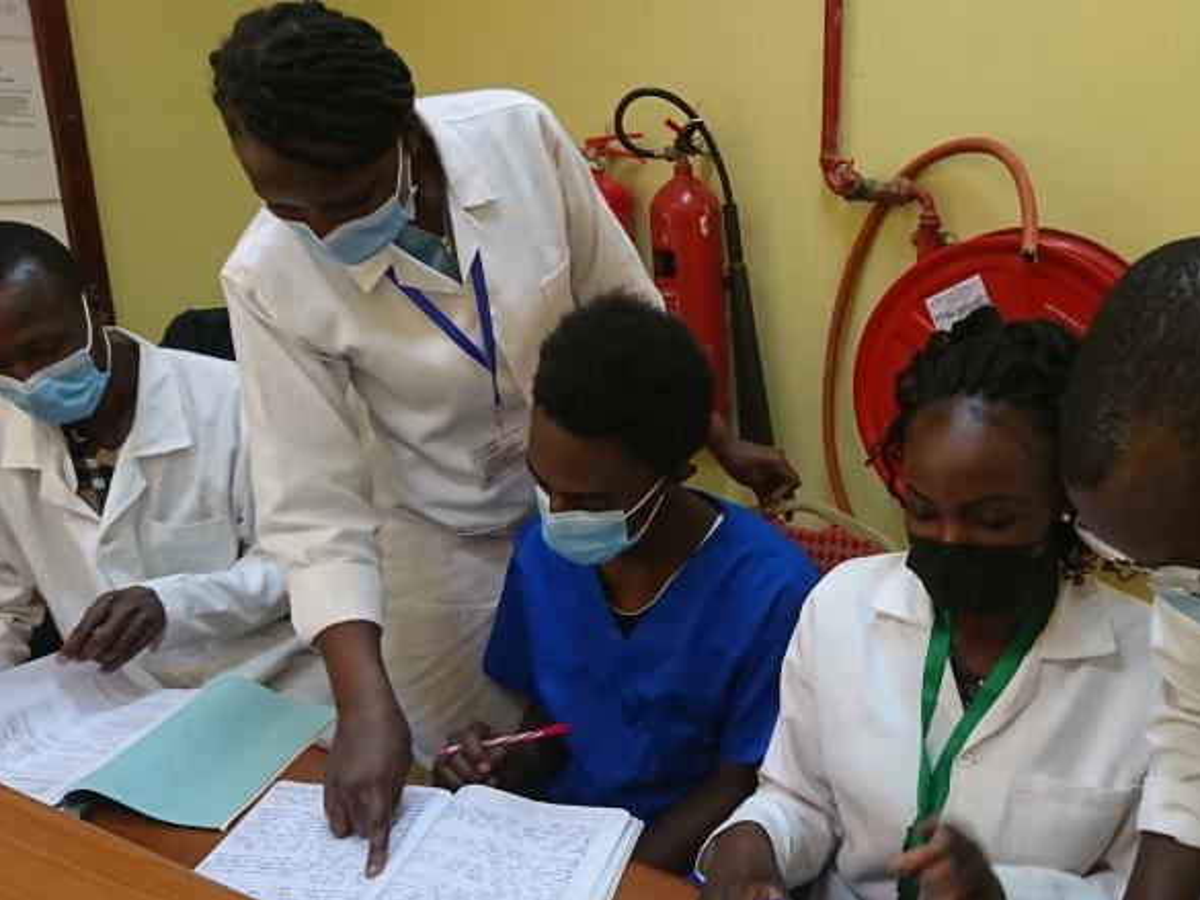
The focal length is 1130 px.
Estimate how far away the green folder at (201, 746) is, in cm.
131.1
